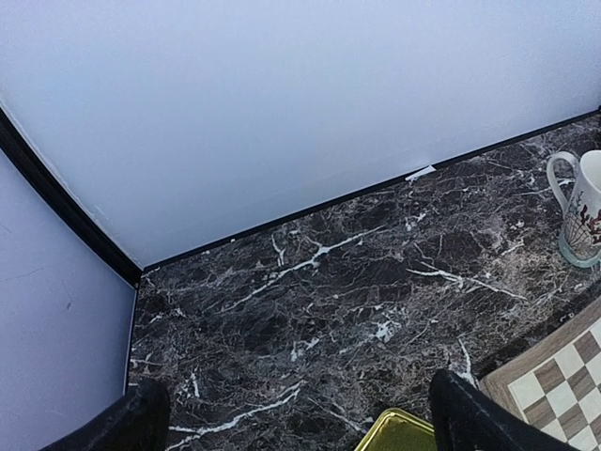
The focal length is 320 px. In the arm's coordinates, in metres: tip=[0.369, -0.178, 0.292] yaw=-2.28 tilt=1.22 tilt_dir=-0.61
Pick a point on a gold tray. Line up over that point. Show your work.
Gold tray: at (397, 431)
Where the gripper would land: below the image
Error right in the image ≈ 0.032 m
Error up in the image ≈ 0.020 m
Image right, in the arm's axes = (cos(yaw), sin(yaw)) = (cos(-2.28), sin(-2.28)) = (-0.651, -0.759)
Image up, in the arm's axes = (-sin(yaw), cos(yaw)) = (0.759, -0.651)
Move = error right × image right + error up × image up = 0.032 × (-0.651, -0.759) + 0.020 × (0.759, -0.651) = (-0.006, -0.037) m
New position = tip + move = (0.369, -0.178) + (-0.006, -0.037) = (0.363, -0.215) m
Length of the move = √((-0.006)² + (-0.037)²) = 0.037 m
Already lined up (within 0.02 m)? 0.037 ≥ 0.02, so no
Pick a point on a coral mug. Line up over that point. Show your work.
Coral mug: at (573, 248)
Where the gripper would land: below the image
Error right in the image ≈ 0.312 m
Error up in the image ≈ 0.171 m
Image right, in the arm's axes = (cos(yaw), sin(yaw)) = (cos(-2.28), sin(-2.28)) = (-0.651, -0.759)
Image up, in the arm's axes = (-sin(yaw), cos(yaw)) = (0.759, -0.651)
Move = error right × image right + error up × image up = 0.312 × (-0.651, -0.759) + 0.171 × (0.759, -0.651) = (-0.073, -0.348) m
New position = tip + move = (0.369, -0.178) + (-0.073, -0.348) = (0.296, -0.526) m
Length of the move = √((-0.073)² + (-0.348)²) = 0.356 m
Already lined up (within 0.02 m)? 0.356 ≥ 0.02, so no
